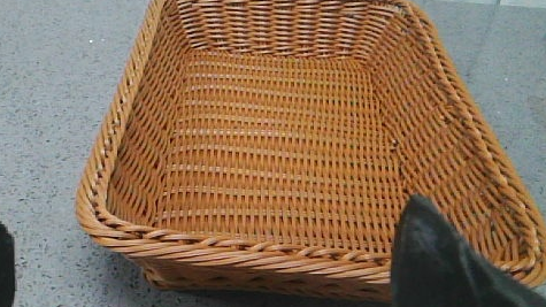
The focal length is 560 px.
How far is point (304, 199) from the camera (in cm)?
37.8
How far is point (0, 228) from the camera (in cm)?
9.2
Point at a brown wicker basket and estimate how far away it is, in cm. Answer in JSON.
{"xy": [277, 122], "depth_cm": 45.0}
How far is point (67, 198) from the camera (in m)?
0.378
